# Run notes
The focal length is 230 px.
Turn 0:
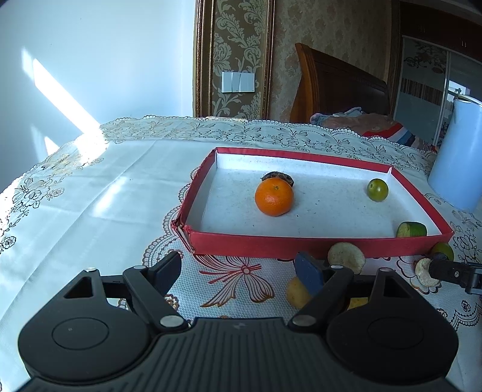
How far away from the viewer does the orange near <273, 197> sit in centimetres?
approximately 23.7 cm

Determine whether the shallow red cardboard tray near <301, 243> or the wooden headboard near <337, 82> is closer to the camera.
the shallow red cardboard tray

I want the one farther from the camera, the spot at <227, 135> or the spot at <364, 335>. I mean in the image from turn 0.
the spot at <227, 135>

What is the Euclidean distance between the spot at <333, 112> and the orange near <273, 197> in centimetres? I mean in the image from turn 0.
approximately 128.2 cm

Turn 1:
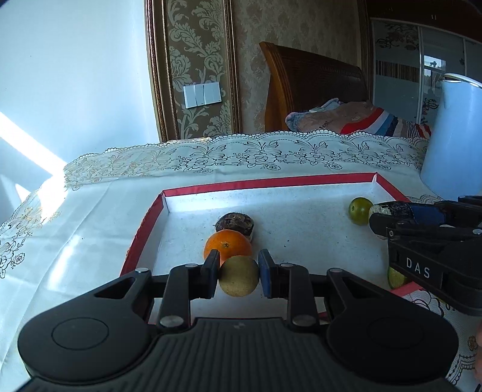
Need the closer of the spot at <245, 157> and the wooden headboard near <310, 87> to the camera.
the spot at <245, 157>

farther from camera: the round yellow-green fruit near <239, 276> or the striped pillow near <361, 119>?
the striped pillow

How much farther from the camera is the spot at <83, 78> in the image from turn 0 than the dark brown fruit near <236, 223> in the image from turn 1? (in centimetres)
32.4 cm

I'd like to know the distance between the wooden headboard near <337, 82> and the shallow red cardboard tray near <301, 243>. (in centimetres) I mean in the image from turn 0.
approximately 144.6 cm

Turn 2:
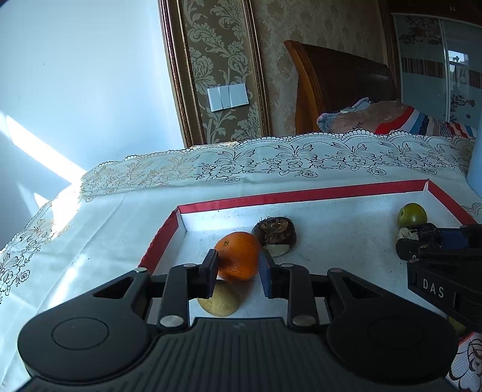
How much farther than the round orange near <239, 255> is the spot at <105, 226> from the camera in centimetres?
approximately 12.1 cm

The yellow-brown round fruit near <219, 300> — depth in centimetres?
approximately 14.3 cm

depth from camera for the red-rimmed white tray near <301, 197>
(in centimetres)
approximately 23.3 cm

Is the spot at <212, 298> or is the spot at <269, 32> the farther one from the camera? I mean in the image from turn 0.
the spot at <269, 32>

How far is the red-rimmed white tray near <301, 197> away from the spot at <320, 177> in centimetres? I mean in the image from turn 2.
approximately 11.5 cm

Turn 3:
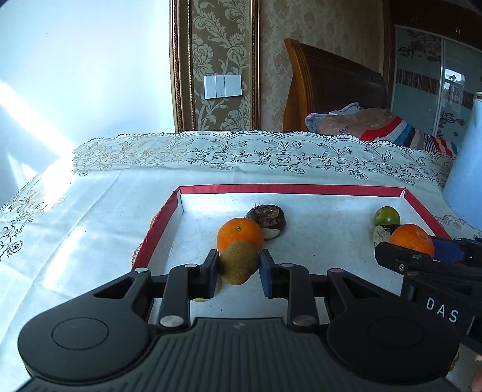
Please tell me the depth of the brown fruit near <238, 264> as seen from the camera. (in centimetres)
approximately 13.0 cm

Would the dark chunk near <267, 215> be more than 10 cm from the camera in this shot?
yep

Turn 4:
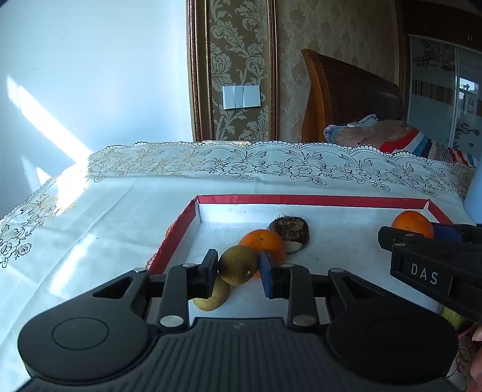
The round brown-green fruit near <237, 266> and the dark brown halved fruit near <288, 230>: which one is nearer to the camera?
the round brown-green fruit

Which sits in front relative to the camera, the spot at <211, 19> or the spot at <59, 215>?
the spot at <59, 215>

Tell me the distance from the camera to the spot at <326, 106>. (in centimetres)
approximately 99.4 cm

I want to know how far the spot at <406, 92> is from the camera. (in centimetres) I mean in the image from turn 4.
approximately 208.2 cm

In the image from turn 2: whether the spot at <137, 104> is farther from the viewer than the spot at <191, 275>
yep

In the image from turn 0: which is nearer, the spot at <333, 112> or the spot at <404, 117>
the spot at <333, 112>

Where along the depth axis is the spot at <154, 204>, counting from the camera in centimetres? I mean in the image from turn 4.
approximately 30.1 cm

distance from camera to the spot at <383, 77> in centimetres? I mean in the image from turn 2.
approximately 158.4 cm

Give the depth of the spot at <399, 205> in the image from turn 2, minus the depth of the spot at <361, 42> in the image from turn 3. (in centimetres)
-119.3 cm

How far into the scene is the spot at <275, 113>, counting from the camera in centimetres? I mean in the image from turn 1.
approximately 113.0 cm

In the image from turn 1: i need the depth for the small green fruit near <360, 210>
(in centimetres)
approximately 23.6 cm

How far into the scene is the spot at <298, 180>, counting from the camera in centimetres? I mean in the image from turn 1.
approximately 29.4 cm

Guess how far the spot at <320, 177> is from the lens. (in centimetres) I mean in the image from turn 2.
approximately 32.6 cm

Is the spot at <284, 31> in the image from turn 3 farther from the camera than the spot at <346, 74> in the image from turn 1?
nope

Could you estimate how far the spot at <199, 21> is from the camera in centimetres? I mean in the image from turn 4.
approximately 57.4 cm

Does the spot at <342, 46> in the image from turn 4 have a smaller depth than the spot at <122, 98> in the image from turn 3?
nope

